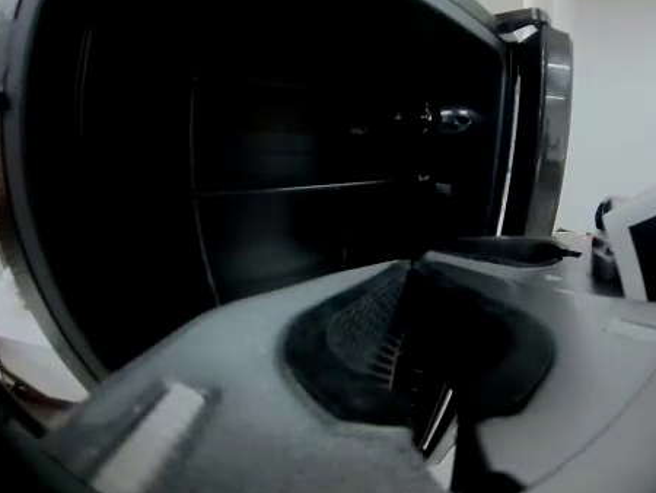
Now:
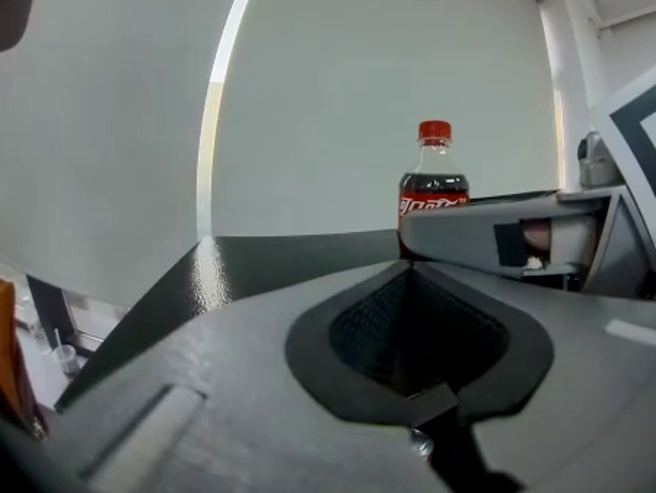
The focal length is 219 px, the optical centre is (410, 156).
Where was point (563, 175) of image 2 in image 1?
hidden
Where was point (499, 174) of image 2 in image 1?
hidden
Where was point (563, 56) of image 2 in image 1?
[538, 0]
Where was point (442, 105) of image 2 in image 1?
hidden
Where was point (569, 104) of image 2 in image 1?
hidden
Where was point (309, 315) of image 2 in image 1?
on the gripper
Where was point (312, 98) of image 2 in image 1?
out of view
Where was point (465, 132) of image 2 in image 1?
hidden
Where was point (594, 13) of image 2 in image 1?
out of view
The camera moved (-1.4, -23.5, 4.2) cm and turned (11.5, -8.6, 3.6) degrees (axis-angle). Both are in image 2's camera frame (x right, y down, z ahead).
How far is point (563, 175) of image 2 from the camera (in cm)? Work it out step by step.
In image 1: hidden, so can't triangulate
Depth ≈ 130.6 cm
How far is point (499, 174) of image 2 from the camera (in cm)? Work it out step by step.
In image 1: hidden, so can't triangulate
Depth ≈ 97.0 cm
